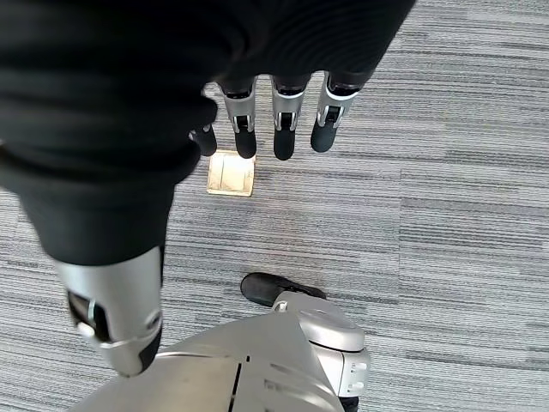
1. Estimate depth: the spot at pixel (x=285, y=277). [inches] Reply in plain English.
The z-distance from the camera to the spot at pixel (x=285, y=277) is 23.4 inches.
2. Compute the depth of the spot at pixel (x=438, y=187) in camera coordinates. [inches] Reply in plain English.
The distance between the lens and the spot at pixel (x=438, y=187) is 23.6 inches.
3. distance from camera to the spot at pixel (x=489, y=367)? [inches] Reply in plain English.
Seen from the camera, the spot at pixel (x=489, y=367) lies at a depth of 21.5 inches.
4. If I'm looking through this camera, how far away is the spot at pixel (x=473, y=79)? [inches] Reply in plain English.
In camera coordinates, the spot at pixel (x=473, y=79) has a depth of 24.7 inches.
